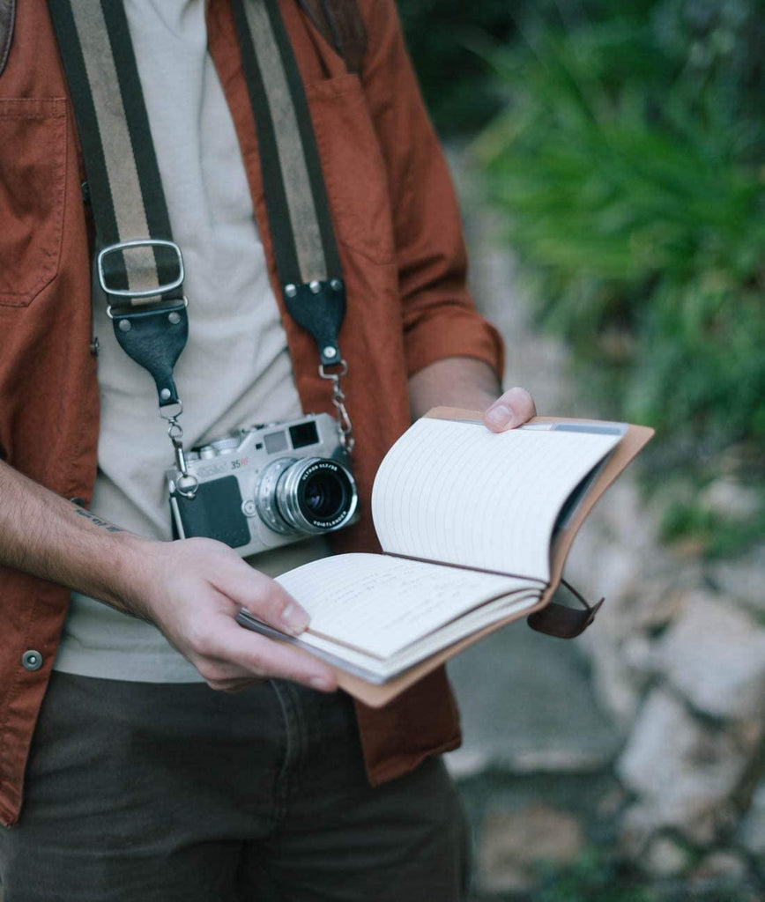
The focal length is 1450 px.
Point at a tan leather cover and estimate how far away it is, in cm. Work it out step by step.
Position in the image: (558, 562)
Edges: (376, 706), (630, 426)
Span in the image = sqrt((630 - 376)^2 + (706 - 426)^2) = 378 px
Real span ≈ 24.2 cm
Distance = focal length * real span / span in the image = 1450 * 24.2 / 378 = 92.8 cm
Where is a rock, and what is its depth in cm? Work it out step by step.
Position in the image: (679, 773)
Edges: (662, 688), (687, 838)
Span in the image = sqrt((687 - 662)^2 + (838 - 688)^2) = 152 px
Real span ≈ 17.9 cm
Distance = focal length * real span / span in the image = 1450 * 17.9 / 152 = 170.8 cm
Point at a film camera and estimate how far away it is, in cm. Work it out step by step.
Position in the image: (266, 485)
Edges: (170, 509), (347, 467)
Span in the image = sqrt((347 - 170)^2 + (509 - 467)^2) = 182 px
Real span ≈ 13.3 cm
Distance = focal length * real span / span in the image = 1450 * 13.3 / 182 = 106.0 cm
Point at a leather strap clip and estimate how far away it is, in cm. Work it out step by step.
Position in the image: (154, 343)
Edges: (144, 309), (174, 403)
Span in the image = sqrt((174 - 144)^2 + (403 - 309)^2) = 99 px
Real span ≈ 7.0 cm
Distance = focal length * real span / span in the image = 1450 * 7.0 / 99 = 102.5 cm
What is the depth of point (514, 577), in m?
0.935
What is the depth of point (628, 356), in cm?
234.8
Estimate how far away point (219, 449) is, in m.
1.059
